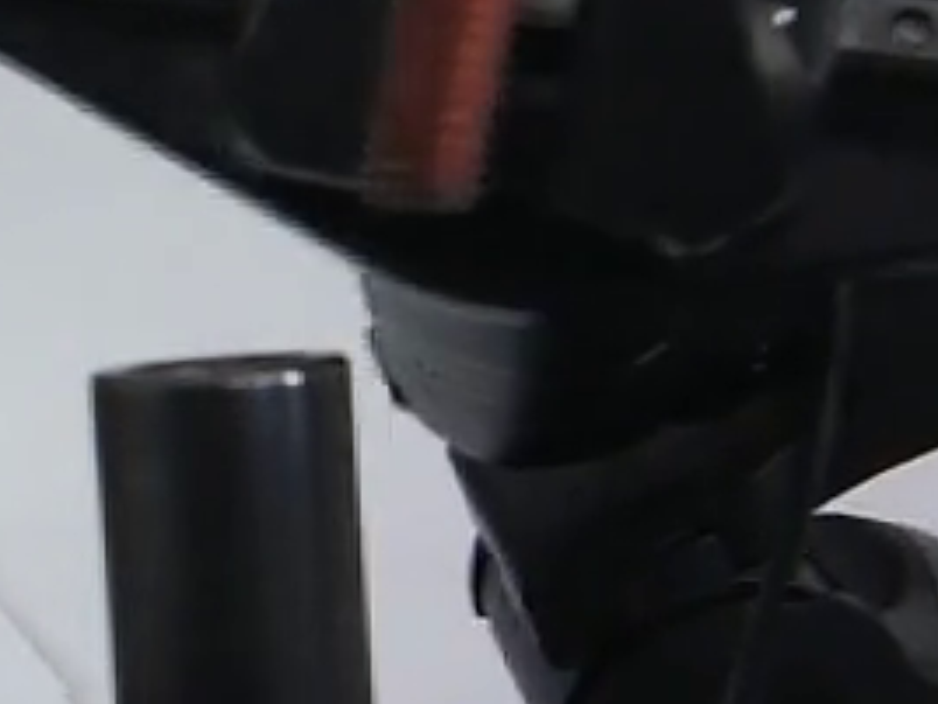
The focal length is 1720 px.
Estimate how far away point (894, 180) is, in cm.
18.4
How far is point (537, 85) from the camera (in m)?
0.168
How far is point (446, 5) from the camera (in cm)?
13.5
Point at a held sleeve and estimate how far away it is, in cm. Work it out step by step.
Position in the image: (229, 604)
Edge pixels: (110, 636), (365, 619)
Size in the image = sqrt((365 - 110)^2 + (636 - 619)^2) = 256 px
Physical size: about 1.7 cm
Distance from the camera = focal length * physical size / size in the image = 1720 * 1.7 / 256 = 11.4 cm
